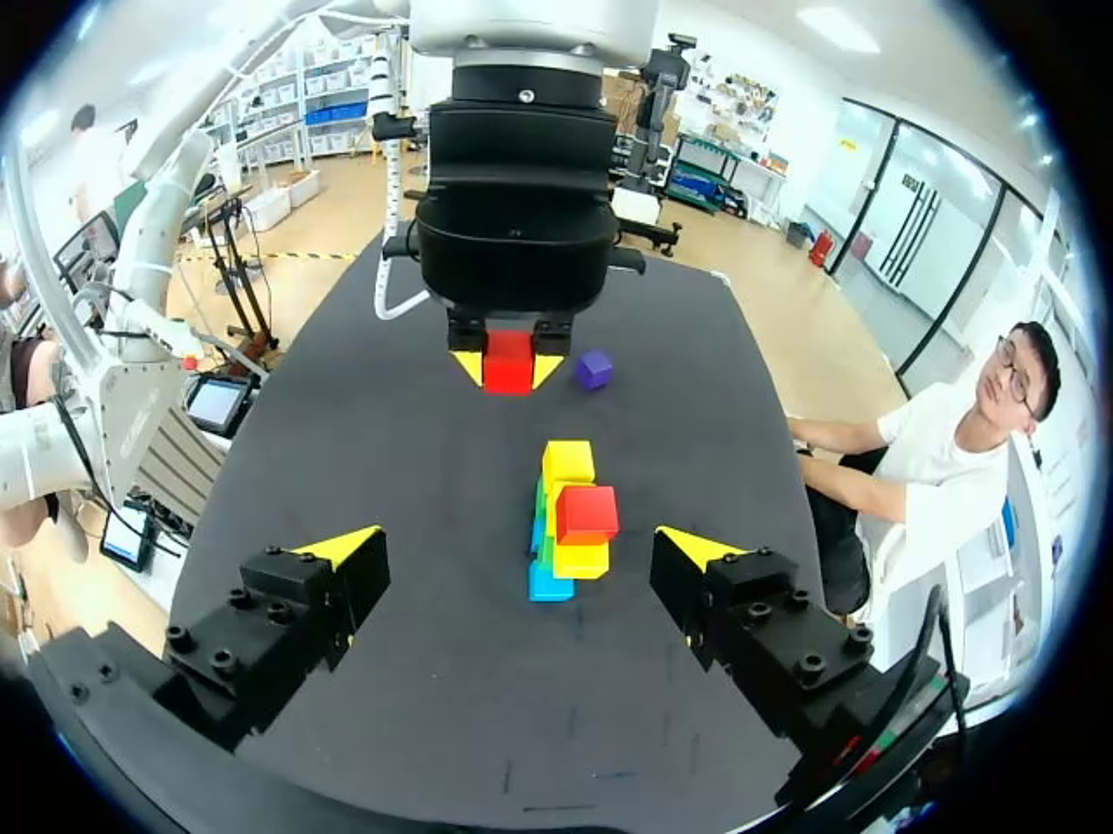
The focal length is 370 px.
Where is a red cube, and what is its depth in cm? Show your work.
Location: (585, 508)
Edges: (557, 515), (616, 515)
Apparent size = 616 − 557 = 59 px
Real size ≈ 3.4 cm
Depth = focal length × real size ÷ apparent size = 370 × 3.4 ÷ 59 = 21.3 cm
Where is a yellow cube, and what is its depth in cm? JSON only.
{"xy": [574, 560], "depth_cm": 21.5}
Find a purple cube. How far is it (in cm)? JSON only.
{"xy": [593, 369], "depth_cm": 39.6}
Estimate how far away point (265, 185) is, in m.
2.130
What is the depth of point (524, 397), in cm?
39.5
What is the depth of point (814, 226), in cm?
318.6
